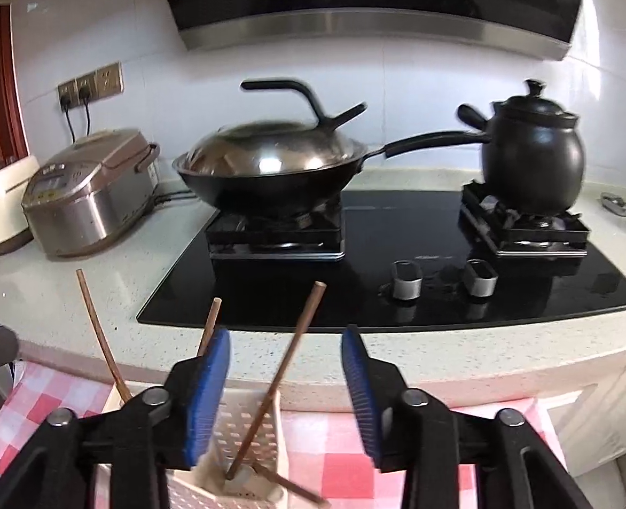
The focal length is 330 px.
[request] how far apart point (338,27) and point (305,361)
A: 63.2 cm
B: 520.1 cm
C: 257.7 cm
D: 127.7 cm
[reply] A
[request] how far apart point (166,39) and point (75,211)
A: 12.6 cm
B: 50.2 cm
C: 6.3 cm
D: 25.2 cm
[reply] B
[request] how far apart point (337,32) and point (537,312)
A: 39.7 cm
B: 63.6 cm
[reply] B
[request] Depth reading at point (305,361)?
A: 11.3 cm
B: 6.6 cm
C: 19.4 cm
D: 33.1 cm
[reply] D
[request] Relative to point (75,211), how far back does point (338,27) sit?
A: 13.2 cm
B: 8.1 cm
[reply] B
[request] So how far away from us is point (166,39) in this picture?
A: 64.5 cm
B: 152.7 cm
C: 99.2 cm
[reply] A
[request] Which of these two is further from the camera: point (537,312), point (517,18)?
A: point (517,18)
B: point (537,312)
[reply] A
